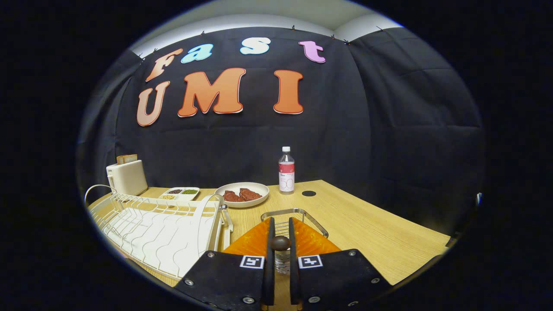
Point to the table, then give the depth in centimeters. <380, 233>, 19.4 cm
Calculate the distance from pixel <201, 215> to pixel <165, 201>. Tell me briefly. They're about 23.7 cm apart.
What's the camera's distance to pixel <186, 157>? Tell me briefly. I'd estimate 58.1 cm.
